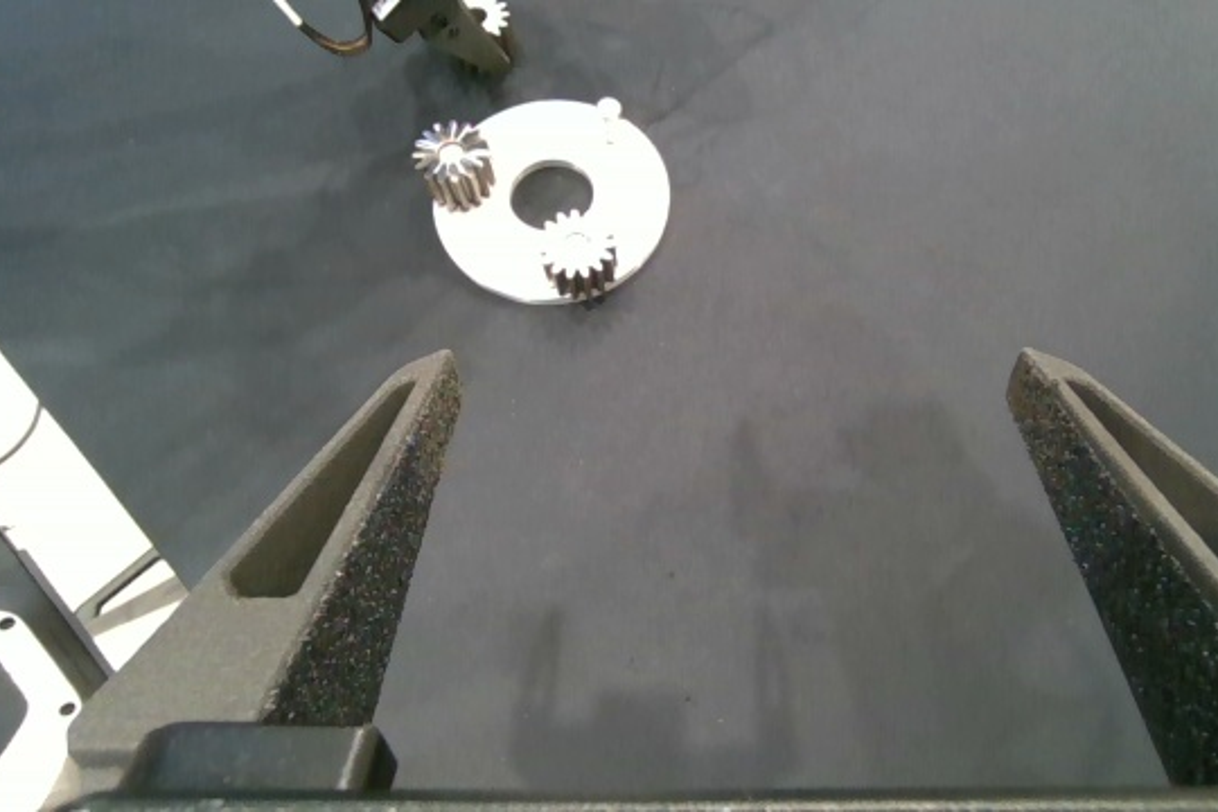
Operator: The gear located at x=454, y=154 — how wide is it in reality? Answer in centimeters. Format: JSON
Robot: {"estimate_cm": 3.9}
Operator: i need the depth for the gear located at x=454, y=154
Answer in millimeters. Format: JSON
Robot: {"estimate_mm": 402}
